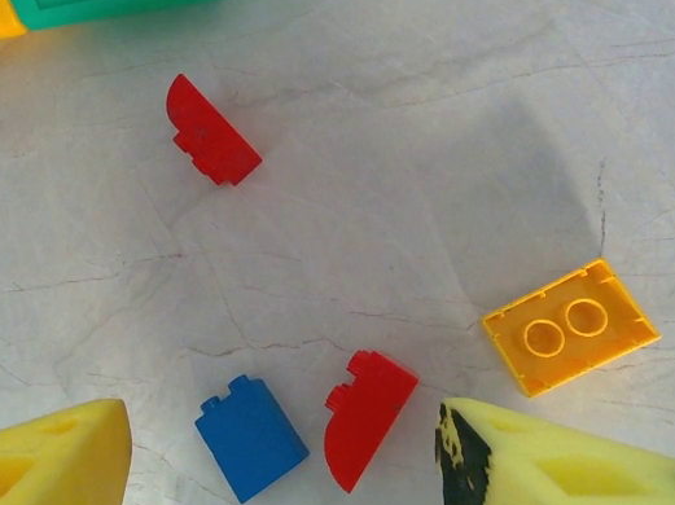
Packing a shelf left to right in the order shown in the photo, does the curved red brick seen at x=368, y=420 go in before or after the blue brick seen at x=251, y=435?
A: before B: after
B: after
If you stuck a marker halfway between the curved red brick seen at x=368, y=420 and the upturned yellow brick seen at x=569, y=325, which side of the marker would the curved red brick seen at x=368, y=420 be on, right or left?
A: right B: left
B: left
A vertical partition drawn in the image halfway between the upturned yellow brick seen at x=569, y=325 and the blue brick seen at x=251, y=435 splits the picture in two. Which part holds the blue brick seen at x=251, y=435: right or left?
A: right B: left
B: left
